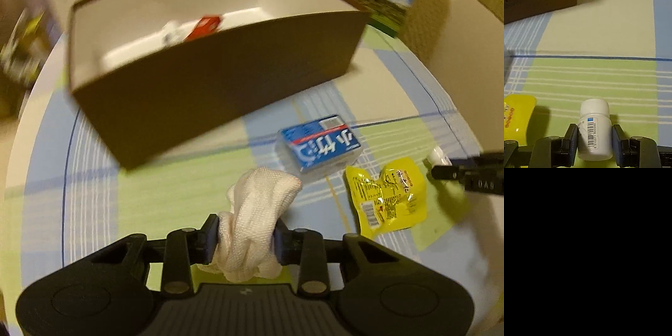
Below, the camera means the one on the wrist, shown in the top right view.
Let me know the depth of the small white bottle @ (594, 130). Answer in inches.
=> 5.1 inches
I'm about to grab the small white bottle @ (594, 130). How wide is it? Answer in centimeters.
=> 2.3 centimeters
